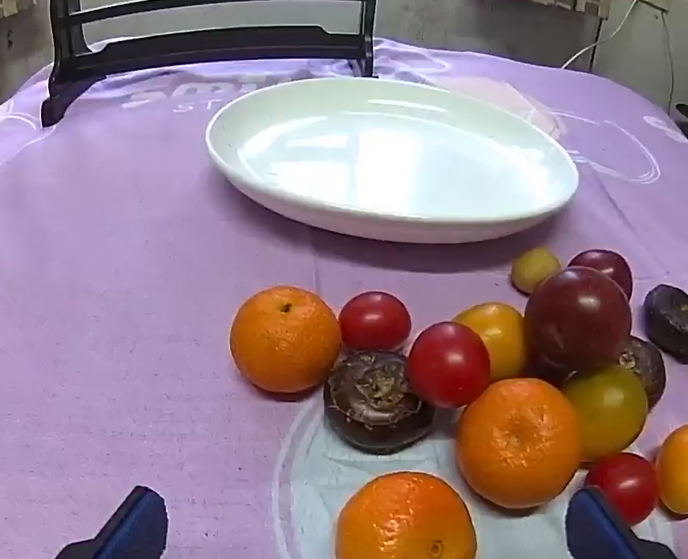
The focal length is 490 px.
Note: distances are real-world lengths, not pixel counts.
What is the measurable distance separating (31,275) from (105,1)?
1.043m

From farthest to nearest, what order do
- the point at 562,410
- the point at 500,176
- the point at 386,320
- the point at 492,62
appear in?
the point at 492,62
the point at 500,176
the point at 386,320
the point at 562,410

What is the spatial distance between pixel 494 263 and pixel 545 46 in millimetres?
1082

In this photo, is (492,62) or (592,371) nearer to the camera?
(592,371)

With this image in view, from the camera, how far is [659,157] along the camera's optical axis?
0.427 metres

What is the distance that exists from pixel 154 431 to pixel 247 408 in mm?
39

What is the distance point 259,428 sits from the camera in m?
0.178

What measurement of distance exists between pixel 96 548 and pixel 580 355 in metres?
0.160

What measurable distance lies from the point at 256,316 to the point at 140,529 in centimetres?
10.2

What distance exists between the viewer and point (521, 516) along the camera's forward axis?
0.499 ft

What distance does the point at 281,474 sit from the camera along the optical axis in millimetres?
163

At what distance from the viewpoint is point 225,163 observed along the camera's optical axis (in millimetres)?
266

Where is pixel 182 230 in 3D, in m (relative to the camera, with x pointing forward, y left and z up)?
(0.275, 0.094, 0.031)

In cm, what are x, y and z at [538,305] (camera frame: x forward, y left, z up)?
(17.0, -7.2, -0.8)

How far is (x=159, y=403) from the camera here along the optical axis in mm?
183

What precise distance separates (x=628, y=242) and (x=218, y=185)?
287mm

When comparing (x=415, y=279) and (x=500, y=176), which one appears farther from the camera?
(x=500, y=176)

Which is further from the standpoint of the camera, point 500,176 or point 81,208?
point 500,176

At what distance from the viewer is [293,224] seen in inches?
11.14

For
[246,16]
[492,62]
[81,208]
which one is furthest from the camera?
[246,16]

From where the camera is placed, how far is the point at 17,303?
222 millimetres

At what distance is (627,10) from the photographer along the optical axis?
0.972 meters

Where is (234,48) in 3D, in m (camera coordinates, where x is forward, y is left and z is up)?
(0.491, 0.122, 0.261)
